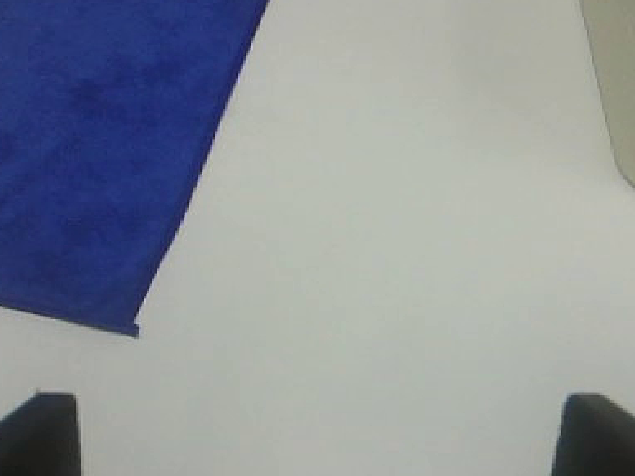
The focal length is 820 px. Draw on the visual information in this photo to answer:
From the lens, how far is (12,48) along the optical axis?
481mm

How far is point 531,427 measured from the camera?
14.45 inches

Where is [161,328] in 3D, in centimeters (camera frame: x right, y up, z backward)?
(-7.3, -4.2, -38.7)

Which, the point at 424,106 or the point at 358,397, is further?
the point at 424,106

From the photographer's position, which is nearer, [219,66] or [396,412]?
[396,412]

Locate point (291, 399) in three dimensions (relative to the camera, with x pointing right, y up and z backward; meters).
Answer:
(-0.011, -0.072, -0.370)

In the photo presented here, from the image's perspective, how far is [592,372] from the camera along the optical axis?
382 mm

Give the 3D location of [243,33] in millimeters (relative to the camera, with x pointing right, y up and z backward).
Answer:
(-44, 122, -496)

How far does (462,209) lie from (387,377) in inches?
4.17

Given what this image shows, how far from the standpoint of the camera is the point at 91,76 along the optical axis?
47.1cm

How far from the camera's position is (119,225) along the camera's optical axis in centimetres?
41.7

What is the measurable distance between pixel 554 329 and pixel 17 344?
250 mm

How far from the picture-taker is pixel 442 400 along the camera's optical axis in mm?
373

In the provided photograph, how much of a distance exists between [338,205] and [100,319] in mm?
133

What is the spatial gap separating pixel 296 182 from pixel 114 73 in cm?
12.8

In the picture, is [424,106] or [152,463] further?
[424,106]

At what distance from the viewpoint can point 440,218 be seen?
42.8cm

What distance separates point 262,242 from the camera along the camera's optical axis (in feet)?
1.37

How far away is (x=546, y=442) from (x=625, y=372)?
2.11 inches

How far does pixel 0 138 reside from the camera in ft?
1.46

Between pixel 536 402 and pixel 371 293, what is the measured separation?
91 mm
